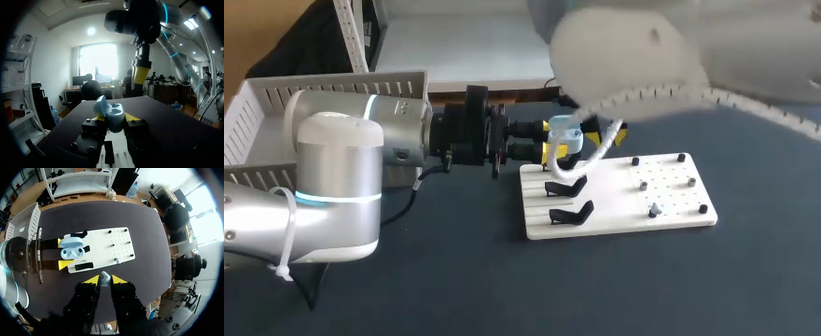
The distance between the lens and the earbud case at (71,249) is 13.4 cm.
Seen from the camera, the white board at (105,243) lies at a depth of 30.8 cm.
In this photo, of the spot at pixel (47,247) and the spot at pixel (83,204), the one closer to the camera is the spot at pixel (47,247).
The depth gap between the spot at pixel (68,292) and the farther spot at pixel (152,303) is 77.1 cm.
